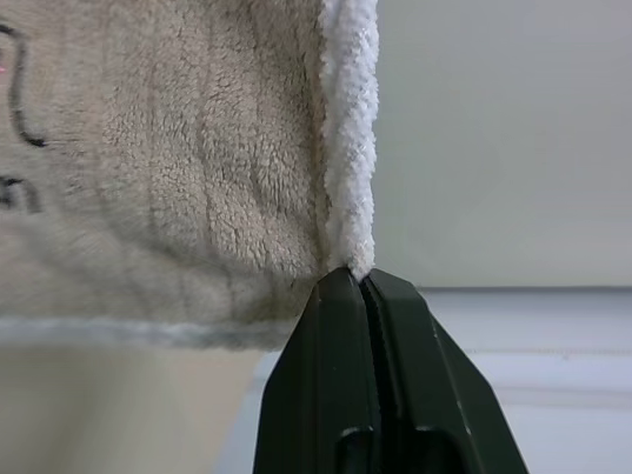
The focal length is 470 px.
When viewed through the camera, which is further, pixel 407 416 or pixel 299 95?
pixel 299 95

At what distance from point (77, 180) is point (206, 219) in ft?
0.107

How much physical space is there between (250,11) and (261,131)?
0.024m

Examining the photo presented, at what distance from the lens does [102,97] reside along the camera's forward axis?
10.1cm

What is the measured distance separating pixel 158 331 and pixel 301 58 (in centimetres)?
7.2

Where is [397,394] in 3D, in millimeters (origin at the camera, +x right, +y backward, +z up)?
(11, -64, -22)

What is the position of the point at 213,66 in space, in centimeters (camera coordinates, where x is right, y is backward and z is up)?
(-2.1, -9.5, 3.5)

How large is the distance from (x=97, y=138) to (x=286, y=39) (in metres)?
0.048

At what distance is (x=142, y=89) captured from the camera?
0.324 feet

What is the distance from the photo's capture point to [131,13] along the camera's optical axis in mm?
97

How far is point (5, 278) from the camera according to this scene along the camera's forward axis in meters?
0.116

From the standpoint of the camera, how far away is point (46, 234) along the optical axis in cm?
11.1

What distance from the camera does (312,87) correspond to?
0.091 meters

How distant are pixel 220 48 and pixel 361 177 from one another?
4.0cm

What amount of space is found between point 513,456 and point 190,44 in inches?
3.67

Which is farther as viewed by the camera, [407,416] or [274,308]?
[274,308]

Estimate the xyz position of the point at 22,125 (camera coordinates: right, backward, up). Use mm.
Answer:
(-69, -106, 26)

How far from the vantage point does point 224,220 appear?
0.102 m

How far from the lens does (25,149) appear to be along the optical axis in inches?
4.22

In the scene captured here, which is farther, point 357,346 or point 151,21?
point 151,21

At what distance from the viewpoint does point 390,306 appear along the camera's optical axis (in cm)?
7.8
